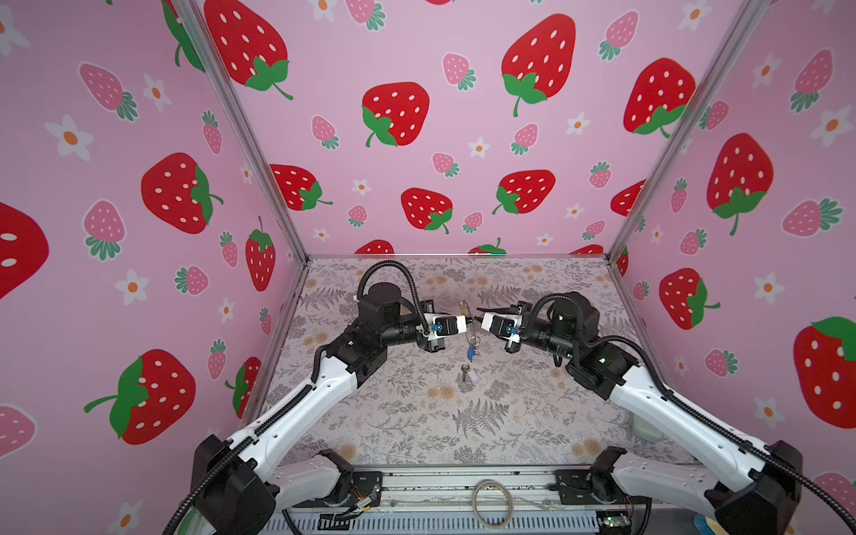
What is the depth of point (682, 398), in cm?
47.2
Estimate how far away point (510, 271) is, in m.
1.200
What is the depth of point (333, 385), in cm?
49.6
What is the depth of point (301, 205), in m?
1.110
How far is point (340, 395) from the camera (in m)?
0.518
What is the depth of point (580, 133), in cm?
92.5
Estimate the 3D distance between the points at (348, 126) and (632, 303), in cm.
110.2
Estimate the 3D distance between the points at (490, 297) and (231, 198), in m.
0.803
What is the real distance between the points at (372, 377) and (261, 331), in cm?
38.8
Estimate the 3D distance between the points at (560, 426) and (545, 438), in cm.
5.0
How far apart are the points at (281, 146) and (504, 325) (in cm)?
84.4
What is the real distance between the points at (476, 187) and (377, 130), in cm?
35.0
